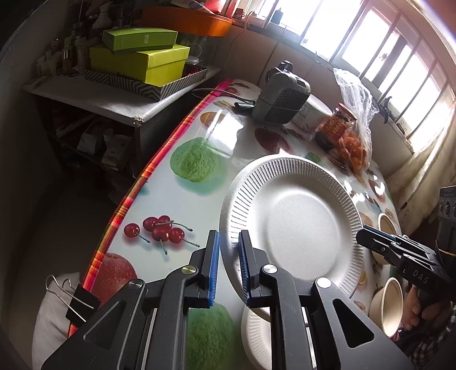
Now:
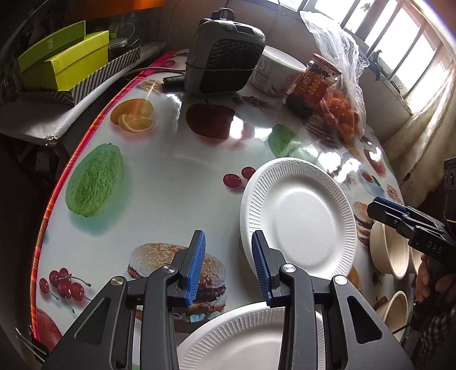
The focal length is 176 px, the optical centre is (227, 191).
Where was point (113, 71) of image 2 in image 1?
[188, 83]
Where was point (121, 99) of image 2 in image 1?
[204, 109]
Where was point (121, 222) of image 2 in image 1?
[222, 190]
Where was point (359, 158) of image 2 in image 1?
[364, 185]
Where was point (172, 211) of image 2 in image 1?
hidden
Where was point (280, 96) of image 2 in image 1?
[310, 132]
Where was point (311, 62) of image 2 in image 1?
[337, 109]
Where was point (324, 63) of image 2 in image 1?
[345, 111]
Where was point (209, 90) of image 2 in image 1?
[269, 120]
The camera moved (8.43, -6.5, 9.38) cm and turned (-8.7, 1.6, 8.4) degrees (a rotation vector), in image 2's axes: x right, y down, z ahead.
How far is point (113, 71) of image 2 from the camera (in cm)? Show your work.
In image 1: (188, 83)
Lens distortion: too large to triangulate
Depth by eye ≈ 24.3 cm
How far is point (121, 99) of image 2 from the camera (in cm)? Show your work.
In image 1: (204, 109)
Lens distortion: too large to triangulate
Depth by eye ≈ 21.3 cm
